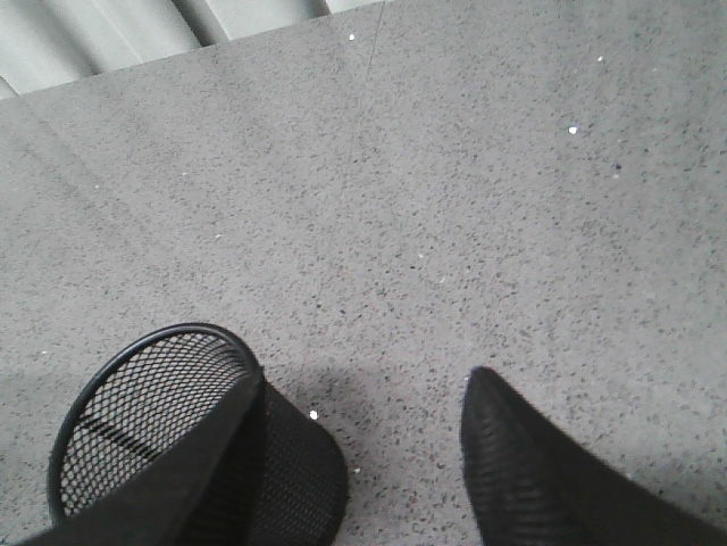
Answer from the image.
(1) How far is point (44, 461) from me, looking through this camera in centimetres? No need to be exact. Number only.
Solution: 34
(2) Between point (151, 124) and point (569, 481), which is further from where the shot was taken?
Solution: point (151, 124)
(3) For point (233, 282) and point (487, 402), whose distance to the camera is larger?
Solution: point (233, 282)
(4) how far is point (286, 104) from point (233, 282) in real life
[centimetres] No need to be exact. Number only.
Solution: 19
